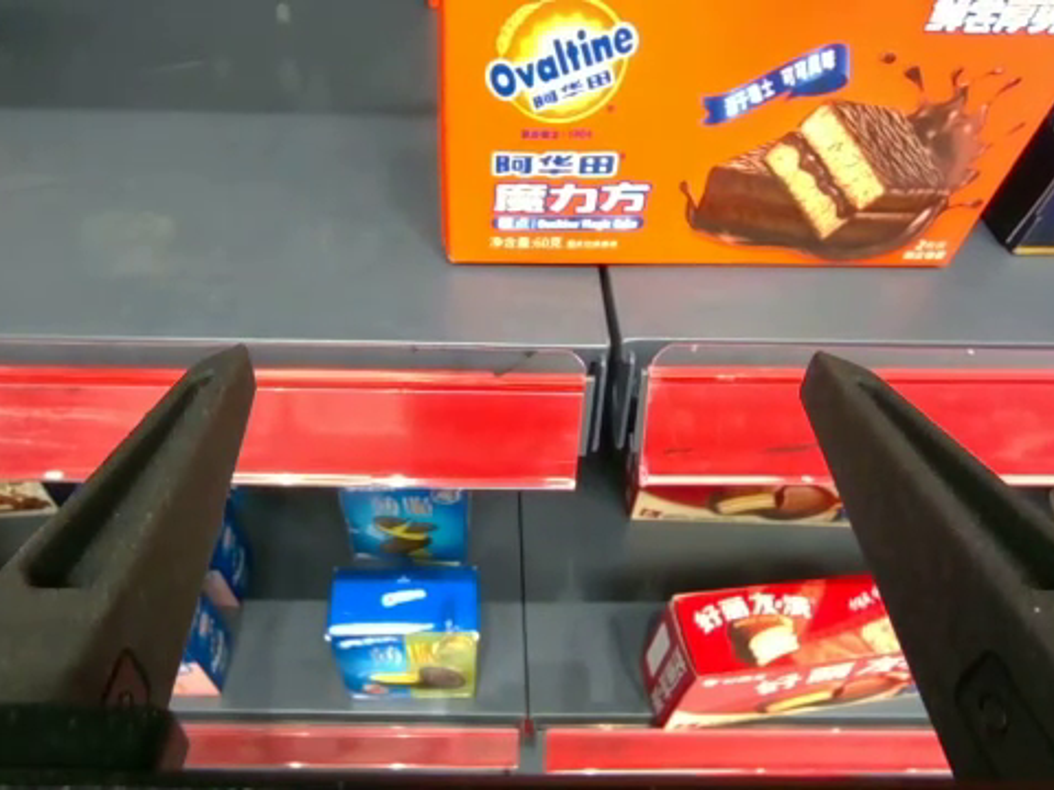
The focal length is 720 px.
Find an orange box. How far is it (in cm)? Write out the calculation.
Location: (747, 132)
Endpoints: (440, 133), (1033, 133)
Apparent size = 1033 - 440 = 593 px
Actual size: about 17.9 cm
Distance from the camera = focal length * actual size / apparent size = 720 * 17.9 / 593 = 21.7 cm
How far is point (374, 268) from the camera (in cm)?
25.3
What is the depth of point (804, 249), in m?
0.25
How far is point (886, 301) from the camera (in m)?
0.24
